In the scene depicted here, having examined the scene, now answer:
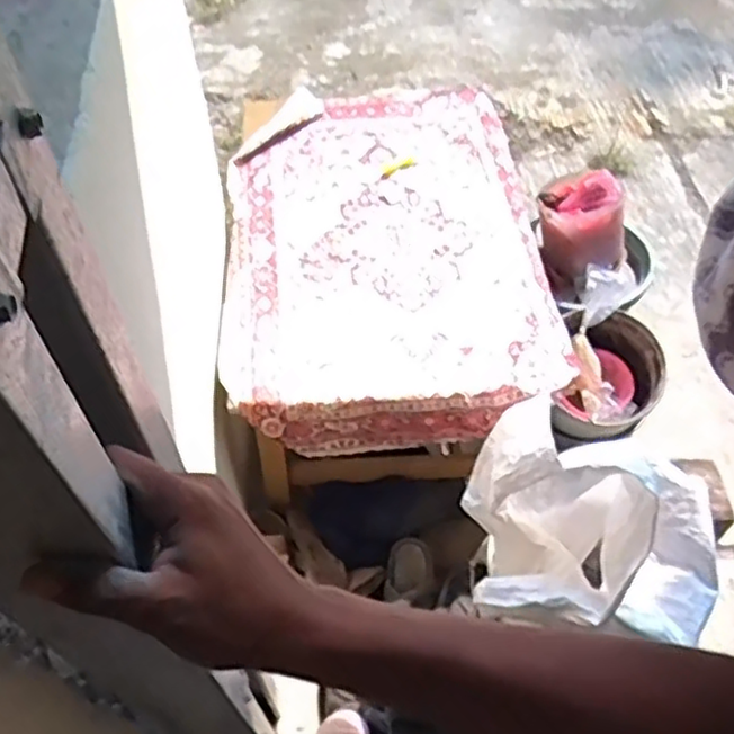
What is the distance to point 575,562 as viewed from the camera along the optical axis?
3.623 ft

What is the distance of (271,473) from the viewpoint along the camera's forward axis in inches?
56.49

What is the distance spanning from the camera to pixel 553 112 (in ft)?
8.304

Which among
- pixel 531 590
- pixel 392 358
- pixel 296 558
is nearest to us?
pixel 531 590

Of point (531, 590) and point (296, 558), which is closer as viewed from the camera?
point (531, 590)

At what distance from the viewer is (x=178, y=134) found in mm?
1355

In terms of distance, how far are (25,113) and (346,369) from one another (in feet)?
3.285

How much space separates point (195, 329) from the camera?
4.950ft

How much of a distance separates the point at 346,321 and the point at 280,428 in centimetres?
22.2

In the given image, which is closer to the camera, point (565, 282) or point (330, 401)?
point (330, 401)

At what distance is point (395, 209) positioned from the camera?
4.968 feet

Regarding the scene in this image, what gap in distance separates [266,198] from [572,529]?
850 millimetres

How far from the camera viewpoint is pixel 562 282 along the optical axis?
1.558 m

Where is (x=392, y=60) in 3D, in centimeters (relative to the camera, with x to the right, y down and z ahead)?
(9.1, -110.2, 276.1)

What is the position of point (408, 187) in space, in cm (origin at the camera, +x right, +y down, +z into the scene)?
(8.3, -36.3, 155.6)

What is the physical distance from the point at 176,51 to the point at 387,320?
563mm

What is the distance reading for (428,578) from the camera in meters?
1.433

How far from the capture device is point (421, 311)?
1.339m

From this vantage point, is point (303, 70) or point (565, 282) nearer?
point (565, 282)

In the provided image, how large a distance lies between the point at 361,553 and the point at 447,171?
0.802m

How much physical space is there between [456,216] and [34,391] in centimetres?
131.5

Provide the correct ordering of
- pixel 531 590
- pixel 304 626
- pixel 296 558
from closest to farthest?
pixel 304 626 < pixel 531 590 < pixel 296 558

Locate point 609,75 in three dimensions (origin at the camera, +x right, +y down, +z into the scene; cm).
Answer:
(84.8, -101.8, 268.8)
